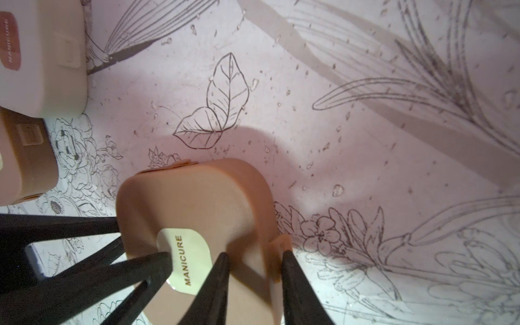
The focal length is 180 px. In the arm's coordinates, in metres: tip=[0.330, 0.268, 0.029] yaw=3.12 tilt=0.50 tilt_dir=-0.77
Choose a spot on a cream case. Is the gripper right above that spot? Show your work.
Cream case: pixel (42, 56)
Spot straight below the gripper: (257, 262)
Gap right in the image ≈ -0.169 m
Gap up in the image ≈ 0.113 m
Image right, in the arm's axes = (cos(yaw), sin(yaw)) = (cos(3.12), sin(3.12)) = (-1.000, 0.022)
Image up, in the arm's axes = (-sin(yaw), cos(yaw)) = (-0.022, -1.000)
Move = gap right × image right + gap up × image up = -0.169 × (-1.000, 0.022) + 0.113 × (-0.022, -1.000) = (0.167, -0.117) m
Target = tip + move = (0.330, 0.268) + (0.167, -0.117) = (0.497, 0.151) m
Length of the move = √(0.167² + (-0.117)²) = 0.204 m
Lined up (within 0.02 m)? 0.204 ≥ 0.02, so no
